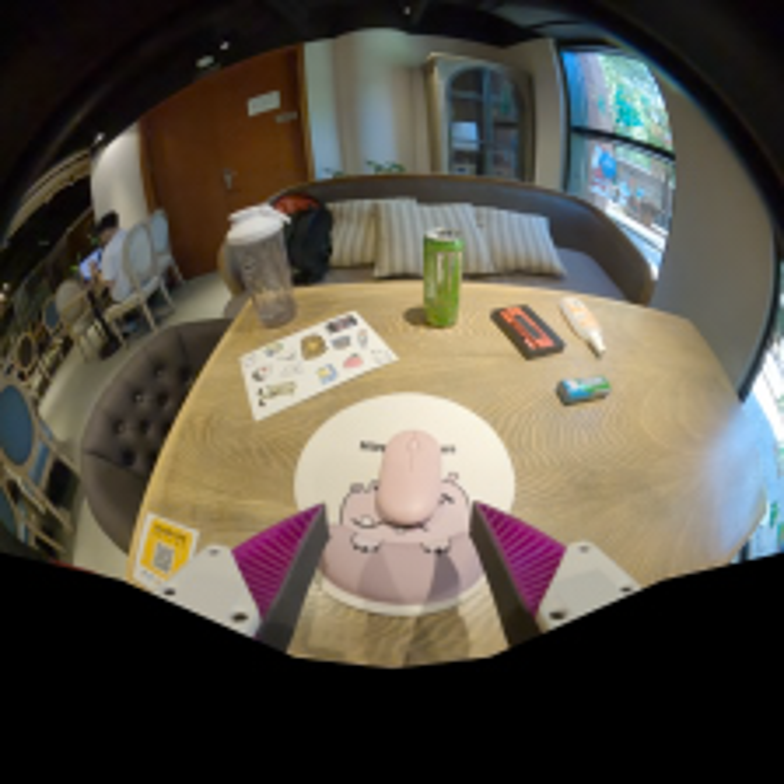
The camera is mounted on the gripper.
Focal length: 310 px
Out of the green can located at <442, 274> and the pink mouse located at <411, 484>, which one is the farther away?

green can

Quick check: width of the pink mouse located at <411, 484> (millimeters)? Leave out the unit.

59

